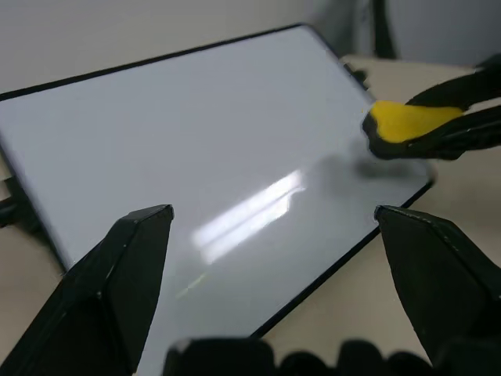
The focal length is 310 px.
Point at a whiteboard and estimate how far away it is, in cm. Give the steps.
Pixel: (239, 133)
Edge pixels: (144, 63), (298, 293)
Size in the image = sqrt((298 - 144)**2 + (293 - 63)**2) = 277 px
True size ~ 19.1 cm
Depth = focal length * true size / size in the image = 310 * 19.1 / 277 = 21.4 cm
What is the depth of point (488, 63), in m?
0.217
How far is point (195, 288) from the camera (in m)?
0.169
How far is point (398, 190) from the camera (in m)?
0.256
